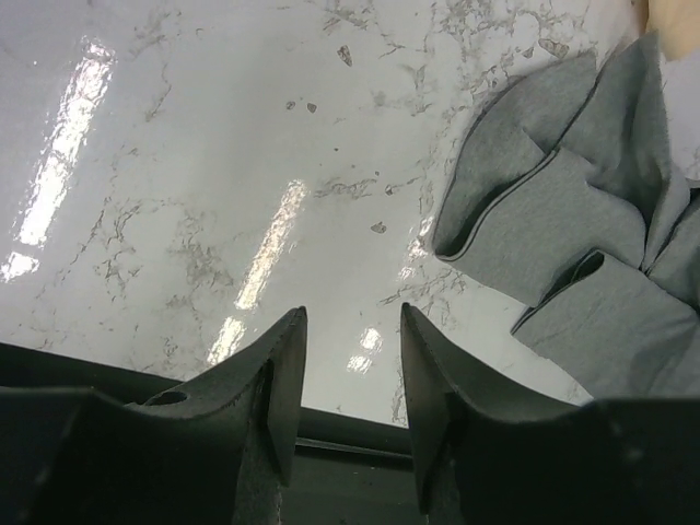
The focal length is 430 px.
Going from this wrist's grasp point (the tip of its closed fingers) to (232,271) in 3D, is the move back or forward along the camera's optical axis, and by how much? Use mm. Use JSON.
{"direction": "forward", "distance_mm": 104}

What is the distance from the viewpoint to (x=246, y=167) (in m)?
0.236

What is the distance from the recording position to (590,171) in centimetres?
30.3

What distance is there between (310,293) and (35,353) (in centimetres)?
15.5

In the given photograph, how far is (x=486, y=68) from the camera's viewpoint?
0.269m

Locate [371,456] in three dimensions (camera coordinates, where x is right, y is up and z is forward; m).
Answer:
(0.013, -0.160, 0.355)

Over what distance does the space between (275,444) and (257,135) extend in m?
0.181

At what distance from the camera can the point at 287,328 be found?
0.119 metres

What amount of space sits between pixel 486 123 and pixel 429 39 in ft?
0.199

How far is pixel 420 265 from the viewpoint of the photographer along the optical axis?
11.93 inches

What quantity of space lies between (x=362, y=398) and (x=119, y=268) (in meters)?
0.192

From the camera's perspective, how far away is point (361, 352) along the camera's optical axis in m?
0.311

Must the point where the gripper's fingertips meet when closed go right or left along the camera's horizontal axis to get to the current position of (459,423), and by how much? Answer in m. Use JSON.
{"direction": "right", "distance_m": 0.017}

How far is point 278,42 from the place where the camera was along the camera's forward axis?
0.220 metres

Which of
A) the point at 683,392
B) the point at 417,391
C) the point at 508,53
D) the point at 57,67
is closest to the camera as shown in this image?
the point at 417,391

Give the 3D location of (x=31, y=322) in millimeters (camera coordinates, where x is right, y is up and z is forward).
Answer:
(-171, -30, 222)

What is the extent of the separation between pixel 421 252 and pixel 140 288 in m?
0.178

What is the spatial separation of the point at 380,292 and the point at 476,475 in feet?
0.791

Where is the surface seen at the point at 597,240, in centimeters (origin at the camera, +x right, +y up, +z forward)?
(19.0, 1.9, 33.5)

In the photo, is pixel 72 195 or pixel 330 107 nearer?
pixel 72 195

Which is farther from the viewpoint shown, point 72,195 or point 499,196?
point 499,196

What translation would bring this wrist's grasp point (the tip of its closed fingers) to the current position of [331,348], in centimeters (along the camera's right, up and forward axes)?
(-1.5, -4.0, 15.1)

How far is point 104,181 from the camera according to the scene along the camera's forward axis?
0.213m

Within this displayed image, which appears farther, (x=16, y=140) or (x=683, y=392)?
(x=683, y=392)

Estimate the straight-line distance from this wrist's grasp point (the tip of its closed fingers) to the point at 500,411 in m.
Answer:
0.087

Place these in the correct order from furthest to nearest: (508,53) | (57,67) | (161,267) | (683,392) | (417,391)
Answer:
(683,392), (508,53), (161,267), (57,67), (417,391)

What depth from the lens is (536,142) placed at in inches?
11.52
